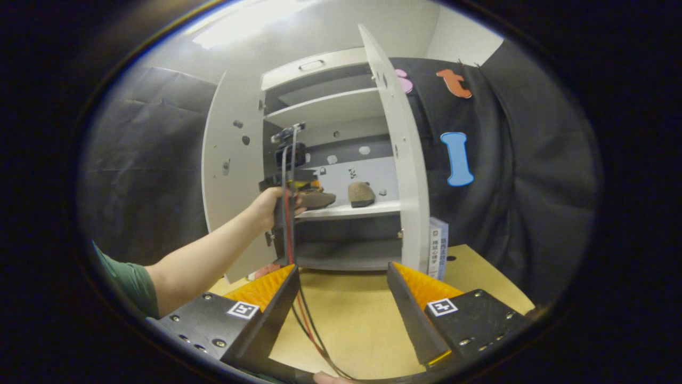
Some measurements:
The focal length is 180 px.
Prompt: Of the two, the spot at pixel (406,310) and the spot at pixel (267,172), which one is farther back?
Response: the spot at pixel (267,172)

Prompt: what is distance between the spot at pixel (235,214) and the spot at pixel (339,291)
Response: 48.6 cm

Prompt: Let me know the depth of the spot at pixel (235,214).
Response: 43.2 cm

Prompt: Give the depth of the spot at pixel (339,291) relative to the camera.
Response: 56.7 cm

